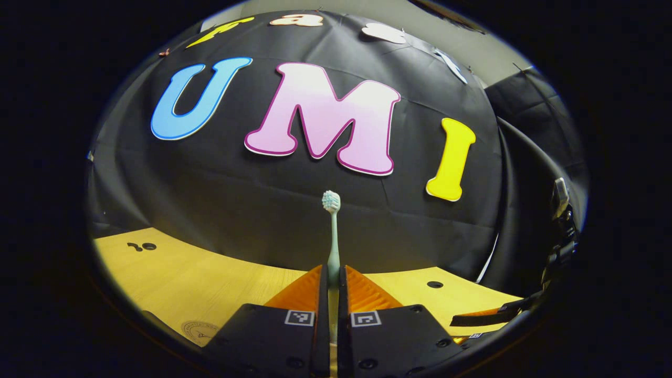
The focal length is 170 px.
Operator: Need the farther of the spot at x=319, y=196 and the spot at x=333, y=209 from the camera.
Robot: the spot at x=319, y=196
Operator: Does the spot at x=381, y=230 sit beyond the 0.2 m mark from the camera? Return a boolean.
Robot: true
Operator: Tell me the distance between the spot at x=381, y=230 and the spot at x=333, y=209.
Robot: roughly 0.295 m
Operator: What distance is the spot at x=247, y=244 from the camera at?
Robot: roughly 0.377 m
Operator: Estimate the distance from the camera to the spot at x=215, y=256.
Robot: roughly 0.368 m
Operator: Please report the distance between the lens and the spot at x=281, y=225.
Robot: roughly 0.379 m
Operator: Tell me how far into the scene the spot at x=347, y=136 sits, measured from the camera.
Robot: roughly 0.360 m
